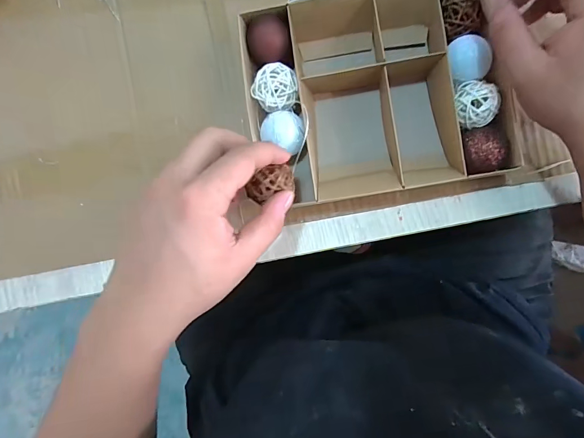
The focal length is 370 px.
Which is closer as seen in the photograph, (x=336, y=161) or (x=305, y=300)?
(x=336, y=161)

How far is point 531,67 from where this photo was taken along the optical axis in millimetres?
239

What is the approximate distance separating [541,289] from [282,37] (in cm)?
40.5

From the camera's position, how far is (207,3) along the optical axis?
352mm

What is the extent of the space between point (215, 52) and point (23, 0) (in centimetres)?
19.5

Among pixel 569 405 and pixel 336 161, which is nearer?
pixel 569 405

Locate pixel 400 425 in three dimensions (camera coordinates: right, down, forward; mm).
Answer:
(72, 134, 238)

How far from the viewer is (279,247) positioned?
0.351m

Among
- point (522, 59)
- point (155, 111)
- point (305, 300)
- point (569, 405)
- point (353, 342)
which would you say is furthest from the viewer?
point (305, 300)

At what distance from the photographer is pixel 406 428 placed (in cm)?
23.5

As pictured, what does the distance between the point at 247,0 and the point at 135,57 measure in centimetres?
12.0

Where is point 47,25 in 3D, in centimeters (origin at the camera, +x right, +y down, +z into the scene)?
(-23.0, -18.4, 37.4)

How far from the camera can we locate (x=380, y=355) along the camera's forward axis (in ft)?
0.975

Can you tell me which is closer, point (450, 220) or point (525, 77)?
point (525, 77)

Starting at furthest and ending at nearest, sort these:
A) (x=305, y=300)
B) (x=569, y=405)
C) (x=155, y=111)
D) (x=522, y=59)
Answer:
(x=305, y=300) → (x=155, y=111) → (x=522, y=59) → (x=569, y=405)

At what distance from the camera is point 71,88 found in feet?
1.225

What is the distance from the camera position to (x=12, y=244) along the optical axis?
0.385 m

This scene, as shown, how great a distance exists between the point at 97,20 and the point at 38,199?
180 millimetres

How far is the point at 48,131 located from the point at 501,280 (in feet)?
1.615

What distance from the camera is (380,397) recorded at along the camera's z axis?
0.262m

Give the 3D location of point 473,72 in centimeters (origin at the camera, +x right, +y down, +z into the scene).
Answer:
(15.0, -11.9, 29.5)

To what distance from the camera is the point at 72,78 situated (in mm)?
373

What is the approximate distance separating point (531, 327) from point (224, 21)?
456 mm
